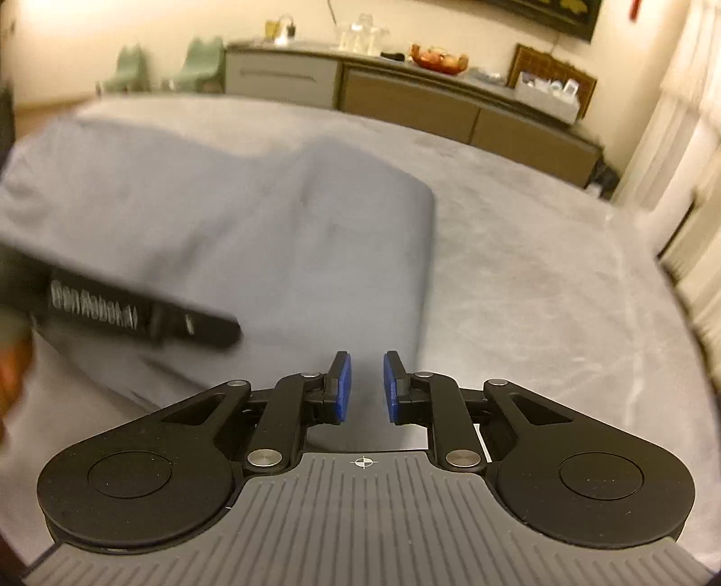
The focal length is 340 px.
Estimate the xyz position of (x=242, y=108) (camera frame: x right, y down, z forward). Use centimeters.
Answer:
(-22.5, -33.1, 51.0)

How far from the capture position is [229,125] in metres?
0.46

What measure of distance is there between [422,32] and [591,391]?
1746 millimetres

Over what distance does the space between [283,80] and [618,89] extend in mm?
1732

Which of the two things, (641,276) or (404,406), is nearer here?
(404,406)

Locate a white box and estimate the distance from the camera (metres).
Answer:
(547, 97), 1.077 metres

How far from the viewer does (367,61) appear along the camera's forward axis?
3.910 ft

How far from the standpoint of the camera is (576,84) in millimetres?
1071

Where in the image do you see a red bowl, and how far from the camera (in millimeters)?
[437, 56], 1218 millimeters

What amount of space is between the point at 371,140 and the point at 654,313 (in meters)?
0.46

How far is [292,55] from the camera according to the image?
1218 millimetres

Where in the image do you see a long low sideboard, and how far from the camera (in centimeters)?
(405, 103), 126.7 centimeters

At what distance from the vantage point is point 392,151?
0.45m

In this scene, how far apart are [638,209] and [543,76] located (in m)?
0.83

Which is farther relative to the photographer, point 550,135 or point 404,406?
point 550,135

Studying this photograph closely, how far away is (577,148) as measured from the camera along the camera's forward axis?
1.17 metres

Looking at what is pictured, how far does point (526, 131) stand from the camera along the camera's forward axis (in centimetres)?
120.0

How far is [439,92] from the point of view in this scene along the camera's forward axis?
3.922ft

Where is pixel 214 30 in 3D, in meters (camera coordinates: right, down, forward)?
(-0.918, -1.571, 1.403)

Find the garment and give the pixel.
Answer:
(225, 203)
